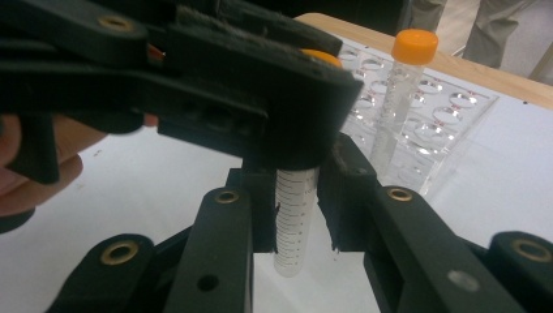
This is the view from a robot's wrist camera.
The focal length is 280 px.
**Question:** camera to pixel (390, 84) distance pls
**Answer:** 16.3 centimeters.

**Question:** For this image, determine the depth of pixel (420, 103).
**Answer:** 19.1 centimeters.

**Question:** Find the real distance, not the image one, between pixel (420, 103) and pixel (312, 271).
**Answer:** 13.3 centimeters.

